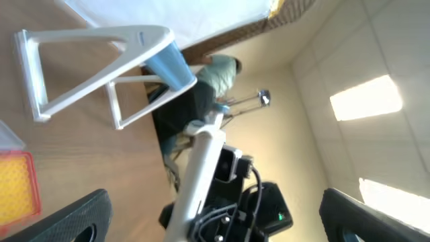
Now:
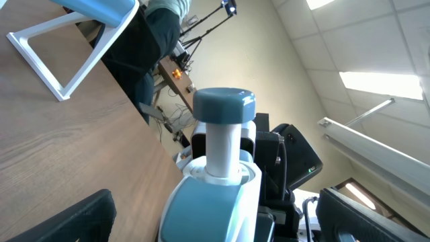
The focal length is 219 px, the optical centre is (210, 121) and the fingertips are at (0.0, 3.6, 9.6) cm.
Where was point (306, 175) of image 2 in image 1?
[277, 223]
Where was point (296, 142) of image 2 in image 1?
[273, 196]
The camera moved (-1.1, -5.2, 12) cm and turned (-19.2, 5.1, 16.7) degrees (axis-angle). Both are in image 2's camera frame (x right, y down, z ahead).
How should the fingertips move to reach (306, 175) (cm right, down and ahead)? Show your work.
Same point in image 1: (277, 223)
Lens distortion: small
Corrected for the turn = (277, 223) rotated by (19.2, -5.1, -16.7) degrees = (266, 125)
Shift in y = 125 − 175 = -50 px
Pixels from centre = 125 − 121 = 4 px
Depth = (focal length × move down − pixels from centre × move ahead) ÷ shift = (219 × (-5.2) − 4 × 12) ÷ (-50) = (-1138.8 − 48) ÷ (-50) = -1186.8 ÷ (-50) = 23.7 cm
Right of the camera = (x − centre x) × depth ÷ focal length = (306 − 210) × 23.7 ÷ 219 = 10.4 cm
Down from the camera = (y − centre y) × depth ÷ focal length = (175 − 121) × 23.7 ÷ 219 = 5.8 cm
From the fingertips = (right, down, depth) − fingertips = (10.4, 5.8, 23.7) − (0.0, 3.6, 9.6) = (10.4, 2.2, 14.1) cm
Would closing now pinch that exact spot? no
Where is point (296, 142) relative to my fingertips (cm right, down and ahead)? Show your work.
Same point in image 1: (273, 196)
Lens distortion: small
Corrected for the turn = (273, 196) rotated by (19.2, -5.1, -16.7) degrees = (258, 103)
Shift in y = 103 − 142 = -39 px
Pixels from centre = 103 − 121 = -18 px
Depth = (focal length × move down − pixels from centre × move ahead) ÷ shift = (219 × (-5.2) − (-18) × 12) ÷ (-39) = (-1138.8 − (-216)) ÷ (-39) = -922.8 ÷ (-39) = 23.7 cm
Right of the camera = (x − centre x) × depth ÷ focal length = (296 − 210) × 23.7 ÷ 219 = 9.3 cm
Down from the camera = (y − centre y) × depth ÷ focal length = (142 − 121) × 23.7 ÷ 219 = 2.3 cm
From the fingertips = (right, down, depth) − fingertips = (9.3, 2.3, 23.7) − (0.0, 3.6, 9.6) = (9.3, -1.3, 14.1) cm
Would closing now pinch that exact spot? no
